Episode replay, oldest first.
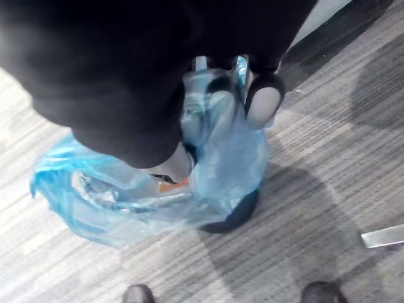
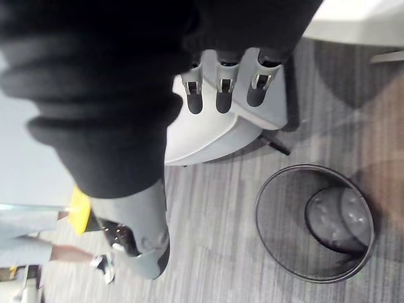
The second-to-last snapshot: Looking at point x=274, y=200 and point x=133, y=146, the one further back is point x=274, y=200.
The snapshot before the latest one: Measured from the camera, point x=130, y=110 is 5.1 cm away.
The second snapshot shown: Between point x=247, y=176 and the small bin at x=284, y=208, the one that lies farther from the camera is point x=247, y=176.
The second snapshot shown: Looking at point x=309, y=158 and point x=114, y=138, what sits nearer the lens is point x=114, y=138.
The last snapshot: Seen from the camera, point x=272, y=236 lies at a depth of 64.8 cm.
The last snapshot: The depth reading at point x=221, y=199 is 85.6 cm.
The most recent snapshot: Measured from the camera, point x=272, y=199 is 67.5 cm away.
